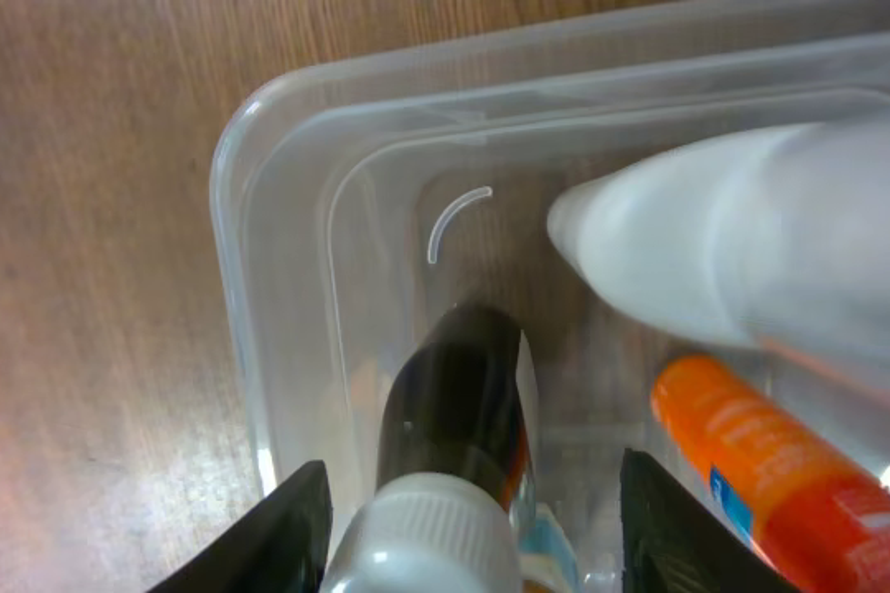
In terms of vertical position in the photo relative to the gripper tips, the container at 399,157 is further up.
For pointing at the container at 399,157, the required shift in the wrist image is up.
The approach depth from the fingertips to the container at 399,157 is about 4.2 inches.
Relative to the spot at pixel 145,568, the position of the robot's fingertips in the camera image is higher.
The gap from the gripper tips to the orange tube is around 2.8 inches.
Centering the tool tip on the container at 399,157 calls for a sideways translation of 0.7 inches left.
